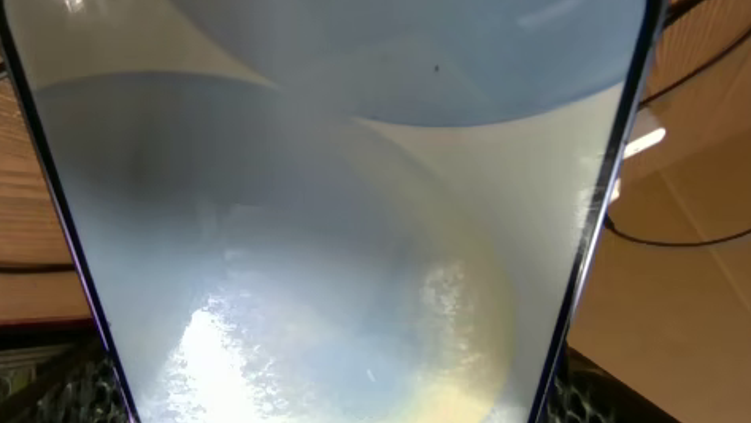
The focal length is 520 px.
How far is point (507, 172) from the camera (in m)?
0.066
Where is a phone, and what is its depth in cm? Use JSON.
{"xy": [329, 91], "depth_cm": 6.1}
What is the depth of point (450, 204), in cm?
6.9
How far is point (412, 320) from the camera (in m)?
0.079
